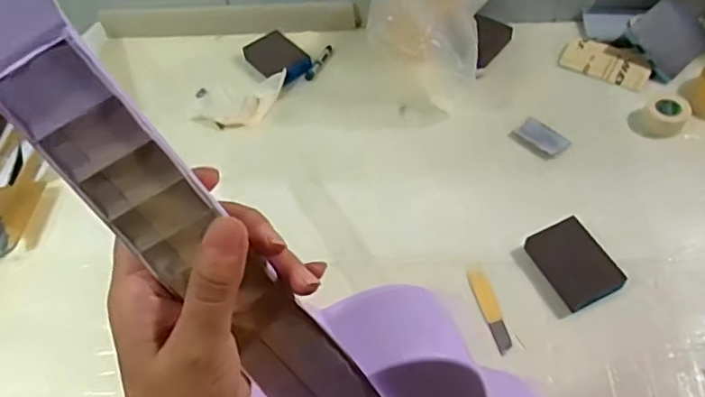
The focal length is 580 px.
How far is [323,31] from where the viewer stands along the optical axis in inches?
38.12

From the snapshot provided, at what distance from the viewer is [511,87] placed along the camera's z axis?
874 mm

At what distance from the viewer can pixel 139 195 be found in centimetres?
21.9

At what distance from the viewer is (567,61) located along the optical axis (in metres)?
0.862

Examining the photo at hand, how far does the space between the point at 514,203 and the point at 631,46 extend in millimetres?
329

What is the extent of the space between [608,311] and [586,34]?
0.477 m

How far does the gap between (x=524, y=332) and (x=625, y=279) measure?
128 millimetres

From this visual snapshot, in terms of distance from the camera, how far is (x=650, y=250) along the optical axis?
2.150ft

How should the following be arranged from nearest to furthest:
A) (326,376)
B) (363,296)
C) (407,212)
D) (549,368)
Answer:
(326,376), (363,296), (549,368), (407,212)

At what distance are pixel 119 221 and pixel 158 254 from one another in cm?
2.1

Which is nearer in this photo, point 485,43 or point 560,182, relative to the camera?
point 560,182

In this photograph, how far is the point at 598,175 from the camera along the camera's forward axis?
69.6 cm

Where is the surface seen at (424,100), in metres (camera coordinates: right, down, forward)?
(0.108, -0.147, 0.872)

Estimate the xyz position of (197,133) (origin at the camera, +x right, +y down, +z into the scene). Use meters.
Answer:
(-0.225, -0.095, 0.843)

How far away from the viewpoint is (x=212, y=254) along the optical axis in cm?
22.9

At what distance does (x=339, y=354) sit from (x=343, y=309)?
0.219 ft

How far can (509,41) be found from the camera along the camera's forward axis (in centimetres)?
92.5

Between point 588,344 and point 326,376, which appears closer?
point 326,376

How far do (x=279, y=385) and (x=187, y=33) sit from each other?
32.97 inches

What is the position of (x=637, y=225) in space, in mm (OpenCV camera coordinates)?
(328, 31, 666)

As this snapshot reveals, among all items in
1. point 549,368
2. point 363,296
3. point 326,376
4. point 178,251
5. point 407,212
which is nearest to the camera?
point 178,251

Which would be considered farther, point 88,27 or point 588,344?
point 88,27

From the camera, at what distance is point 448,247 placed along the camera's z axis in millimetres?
697
